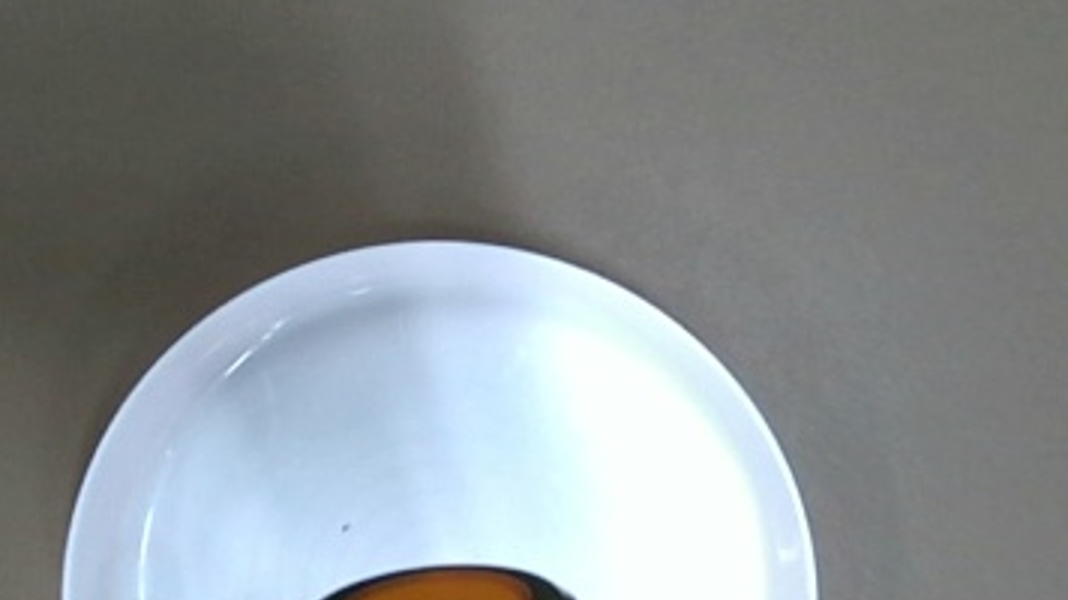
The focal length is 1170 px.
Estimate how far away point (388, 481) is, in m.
0.294
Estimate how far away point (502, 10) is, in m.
0.278
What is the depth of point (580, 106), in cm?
28.3
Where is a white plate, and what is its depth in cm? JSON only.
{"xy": [397, 406], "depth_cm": 29.1}
